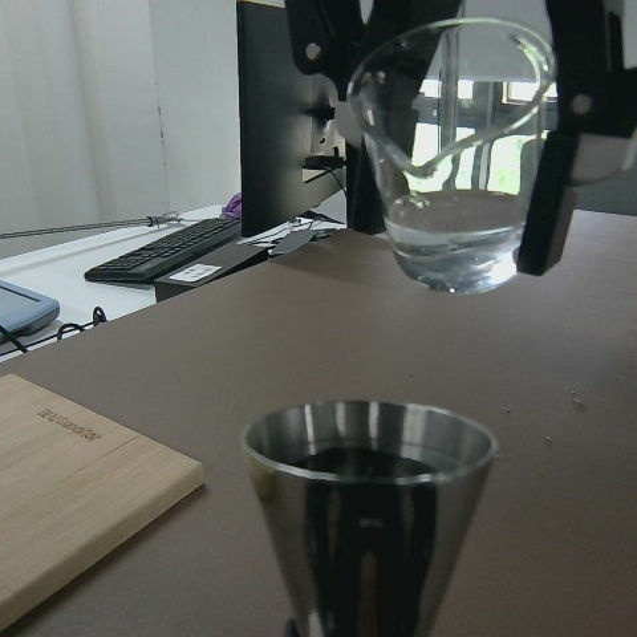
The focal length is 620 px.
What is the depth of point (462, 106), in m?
0.15
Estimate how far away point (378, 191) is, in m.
0.17
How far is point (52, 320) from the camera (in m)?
0.96
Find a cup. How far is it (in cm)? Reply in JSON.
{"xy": [368, 487], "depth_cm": 11.5}
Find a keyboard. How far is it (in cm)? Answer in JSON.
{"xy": [158, 258], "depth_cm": 118.8}
